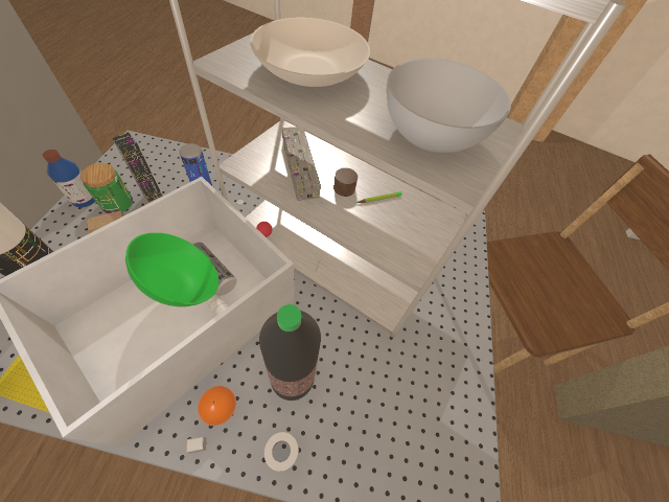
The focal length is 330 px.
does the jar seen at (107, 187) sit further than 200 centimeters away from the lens No
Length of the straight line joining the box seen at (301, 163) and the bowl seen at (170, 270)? 35.2 centimeters
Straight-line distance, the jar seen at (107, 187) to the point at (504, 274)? 123.6 centimeters
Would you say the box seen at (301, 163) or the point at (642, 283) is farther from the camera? The point at (642, 283)
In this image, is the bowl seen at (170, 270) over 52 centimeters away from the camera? Yes
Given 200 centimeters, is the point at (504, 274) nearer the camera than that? Yes
